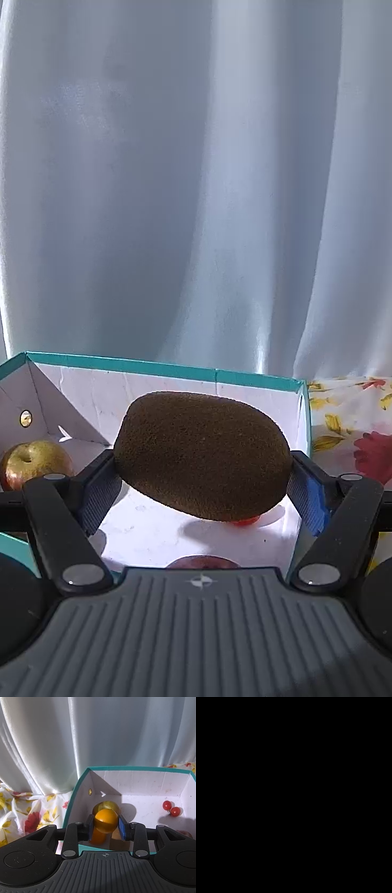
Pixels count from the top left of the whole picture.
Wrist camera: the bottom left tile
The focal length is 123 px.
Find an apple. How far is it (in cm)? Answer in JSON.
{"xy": [106, 805], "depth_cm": 28.7}
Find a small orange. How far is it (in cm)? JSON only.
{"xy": [106, 822], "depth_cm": 12.7}
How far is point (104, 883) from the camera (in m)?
0.041
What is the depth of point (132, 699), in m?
0.247
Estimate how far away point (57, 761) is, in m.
0.320
